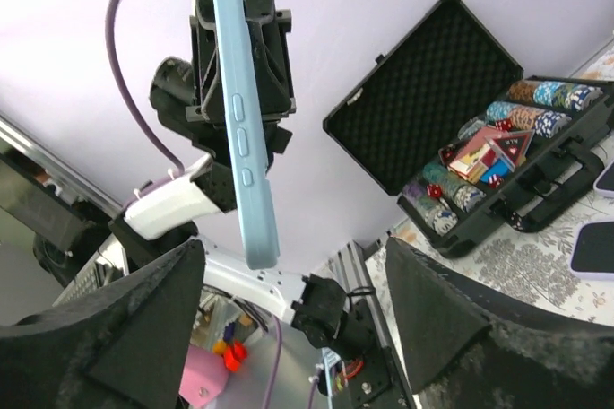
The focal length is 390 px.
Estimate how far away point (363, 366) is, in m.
0.592
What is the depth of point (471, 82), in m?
0.717
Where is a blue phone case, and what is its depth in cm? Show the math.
Position in the image: (232, 32)
Edge pixels: (226, 125), (261, 120)
Span in the image = √((261 - 226)² + (125 - 120)²) = 35 px
Actual span ≈ 1.4 cm
Depth = focal length × actual span / span in the image = 390 × 1.4 / 35 = 15.6 cm
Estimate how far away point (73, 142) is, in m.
0.815
